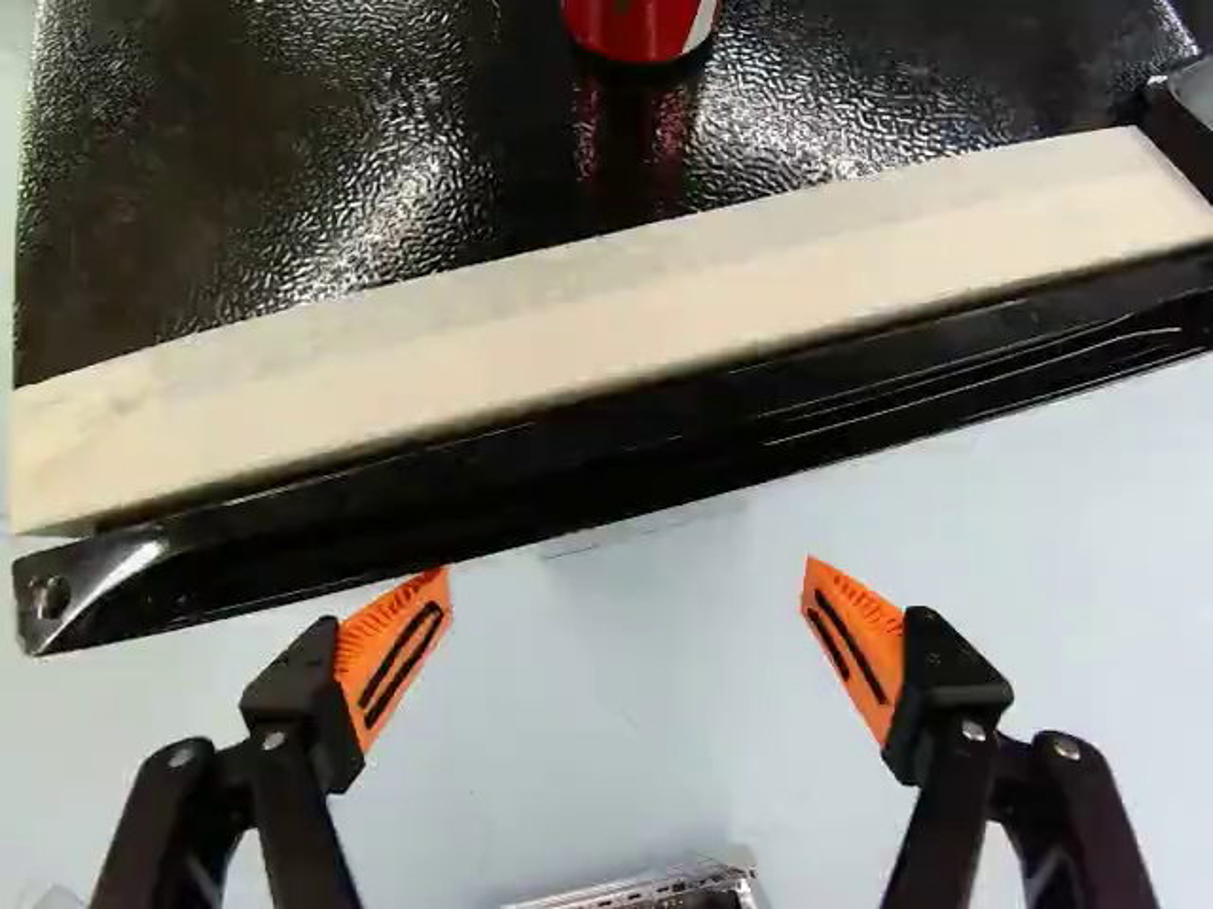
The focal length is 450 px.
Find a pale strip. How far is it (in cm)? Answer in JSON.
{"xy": [368, 370], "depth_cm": 14.0}
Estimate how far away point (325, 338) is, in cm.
14.2
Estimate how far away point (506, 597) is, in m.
0.901
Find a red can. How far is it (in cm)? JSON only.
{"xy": [620, 29], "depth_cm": 15.3}
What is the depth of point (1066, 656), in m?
0.891
